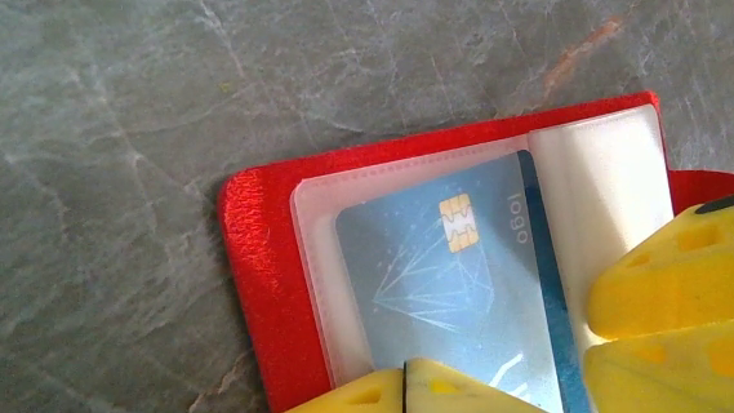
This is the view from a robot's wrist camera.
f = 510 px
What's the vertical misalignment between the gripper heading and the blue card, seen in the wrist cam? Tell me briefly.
Approximately 1.7 cm up.
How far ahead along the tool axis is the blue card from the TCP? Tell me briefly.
It's 2.1 cm.
